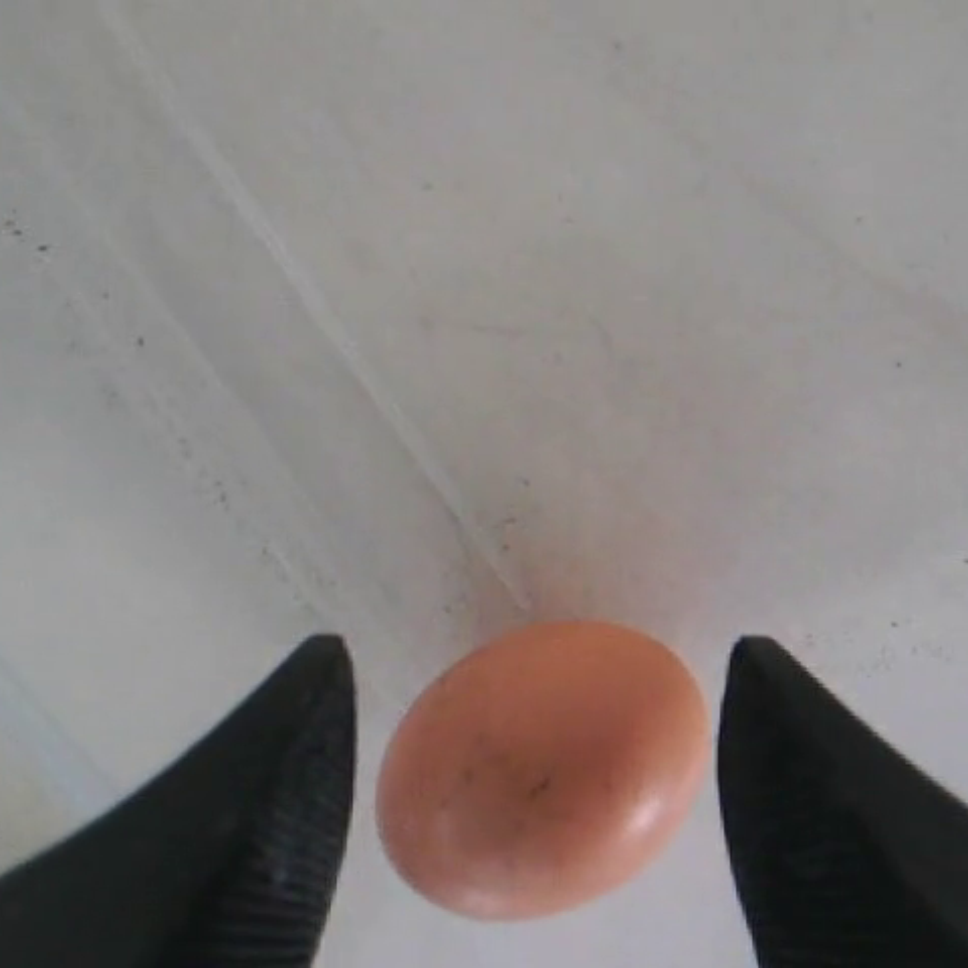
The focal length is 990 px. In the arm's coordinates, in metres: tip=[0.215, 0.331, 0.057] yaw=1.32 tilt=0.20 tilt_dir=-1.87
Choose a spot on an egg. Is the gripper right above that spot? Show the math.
Egg: at (545, 767)
Spot straight below the gripper: (602, 531)
Gap right in the image ≈ -0.002 m
Gap up in the image ≈ -0.019 m
Image right, in the arm's axes = (cos(yaw), sin(yaw)) = (cos(1.32), sin(1.32)) = (0.248, 0.969)
Image up, in the arm's axes = (-sin(yaw), cos(yaw)) = (-0.969, 0.248)
Move = gap right × image right + gap up × image up = -0.002 × (0.248, 0.969) + (-0.019) × (-0.969, 0.248) = (0.018, -0.007) m
Goal = tip + move = (0.215, 0.331) + (0.018, -0.007) = (0.233, 0.324) m
Length of the move = √(0.018² + (-0.007)²) = 0.019 m
Lined up (within 0.02 m)? 0.019 < 0.02, so yes
